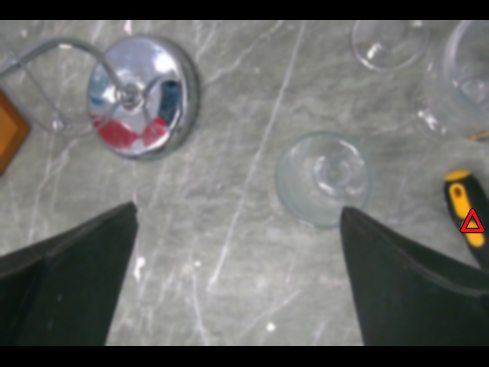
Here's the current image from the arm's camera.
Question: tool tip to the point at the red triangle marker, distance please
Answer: 23.6 centimetres

